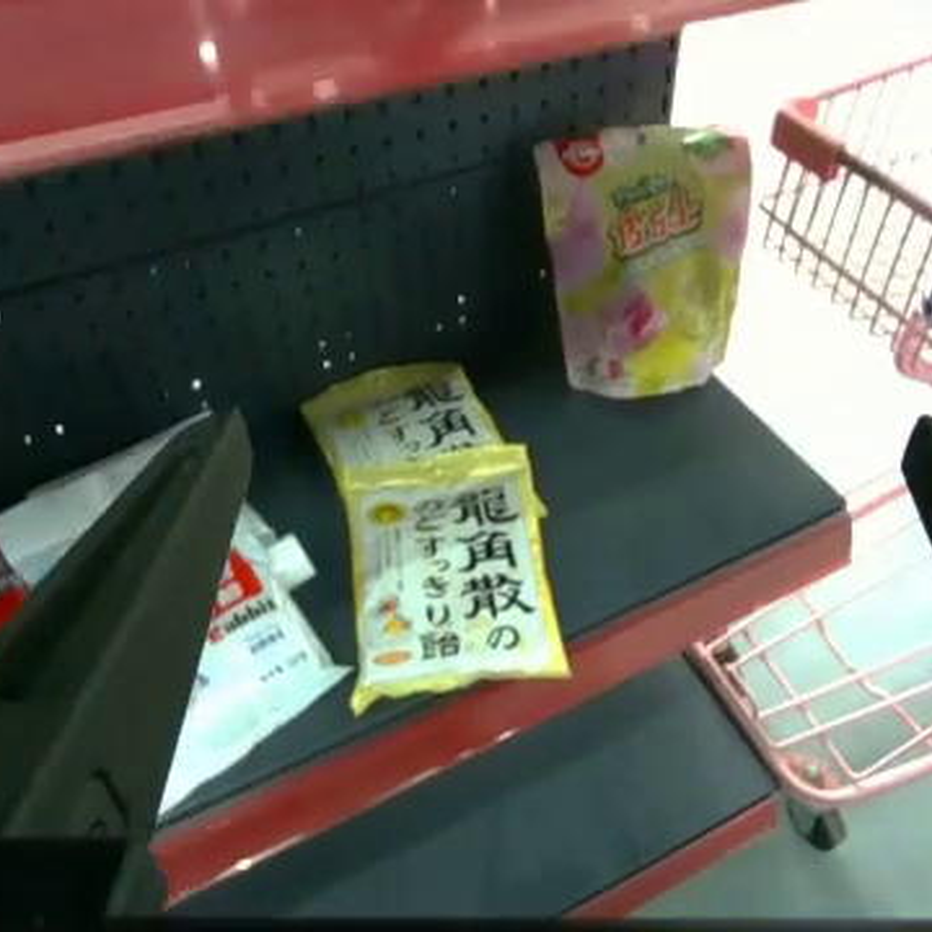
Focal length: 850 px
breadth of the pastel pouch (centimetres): 15.2
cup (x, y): not in the image
